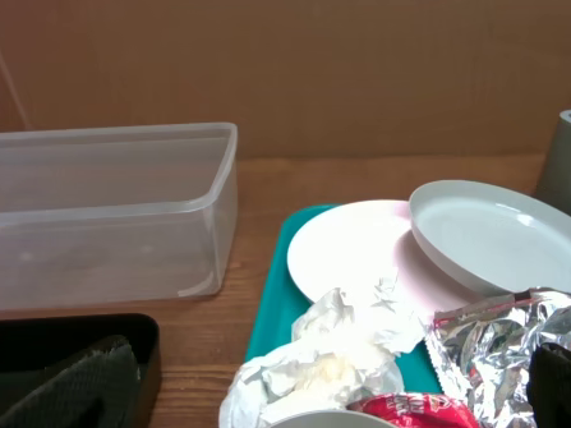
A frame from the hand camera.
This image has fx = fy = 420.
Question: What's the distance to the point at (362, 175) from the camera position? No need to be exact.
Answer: Roughly 0.56 m

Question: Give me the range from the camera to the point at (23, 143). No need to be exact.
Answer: Roughly 0.48 m

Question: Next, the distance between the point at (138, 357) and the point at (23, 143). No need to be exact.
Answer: Roughly 0.30 m

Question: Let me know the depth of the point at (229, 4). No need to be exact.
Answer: Roughly 0.54 m

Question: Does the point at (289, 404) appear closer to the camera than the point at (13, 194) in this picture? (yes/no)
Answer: Yes

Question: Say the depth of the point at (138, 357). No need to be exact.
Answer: Roughly 0.31 m

